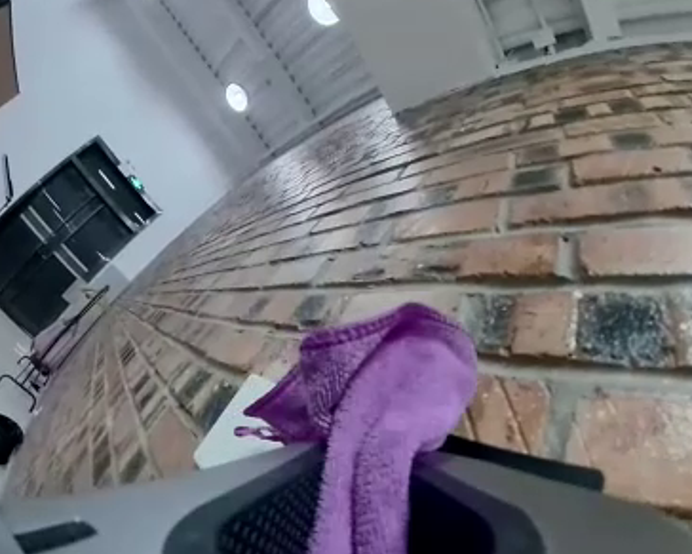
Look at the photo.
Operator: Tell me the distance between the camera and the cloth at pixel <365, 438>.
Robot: 85 mm
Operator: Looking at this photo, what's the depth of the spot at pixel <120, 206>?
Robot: 4285 mm
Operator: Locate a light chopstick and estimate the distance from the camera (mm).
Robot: This photo doesn't show any light chopstick.
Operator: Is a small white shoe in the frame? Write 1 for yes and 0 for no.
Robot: 0
